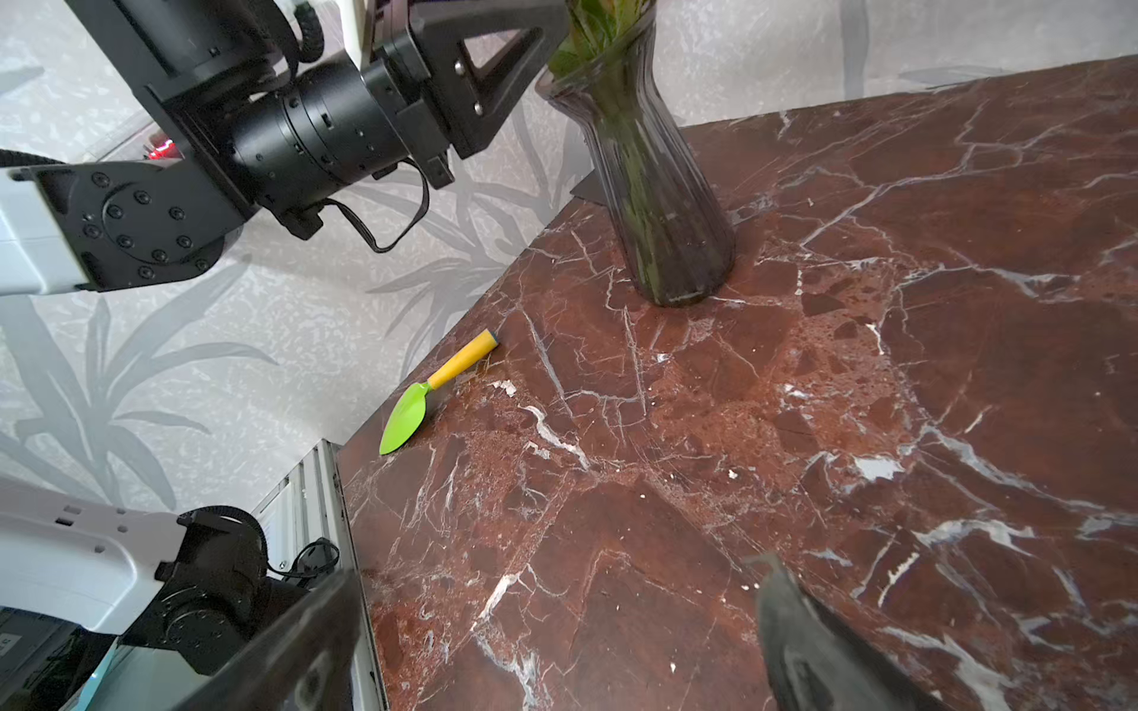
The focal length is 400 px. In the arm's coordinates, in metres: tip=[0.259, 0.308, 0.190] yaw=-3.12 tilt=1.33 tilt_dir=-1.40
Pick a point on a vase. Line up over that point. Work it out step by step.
Vase: pixel (670, 223)
Spot straight below the gripper: below the picture
Error right in the picture ≈ 0.053 m
Error up in the picture ≈ 0.287 m
Picture right, in the arm's axes = (cos(yaw), sin(yaw)) = (cos(-3.12), sin(-3.12)) = (-1.000, -0.022)
Picture up, in the arm's axes = (-sin(yaw), cos(yaw)) = (0.022, -1.000)
Move = error right × picture right + error up × picture up = 0.053 × (-1.000, -0.022) + 0.287 × (0.022, -1.000) = (-0.047, -0.288) m
Target = tip + move = (0.259, 0.308) + (-0.047, -0.288) = (0.212, 0.020) m
Length of the move = √((-0.047)² + (-0.288)²) = 0.292 m
Lined up before the move (within 0.02 m)? 0.292 ≥ 0.02, so no
